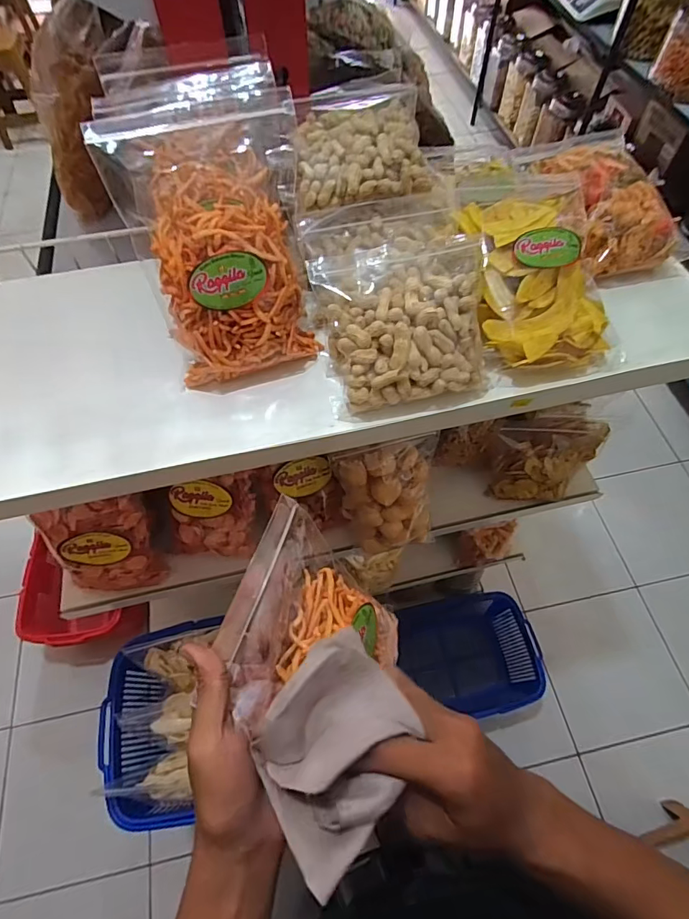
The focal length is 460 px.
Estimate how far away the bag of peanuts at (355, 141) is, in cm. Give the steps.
Edge pixels: (296, 168), (429, 168)
Physical size ≈ 13.9 cm
Size in pixels = 429 - 296 = 133 px
Distance = focal length × physical size / size in pixels = 460 × 13.9 / 133 = 48.1 cm
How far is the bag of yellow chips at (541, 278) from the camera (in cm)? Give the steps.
Edge pixels: (494, 162), (536, 369)
Physical size ≈ 21.9 cm
Size in pixels = √((536 - 494)² + (369 - 162)²) = 211 px
Distance = focal length × physical size / size in pixels = 460 × 21.9 / 211 = 47.7 cm
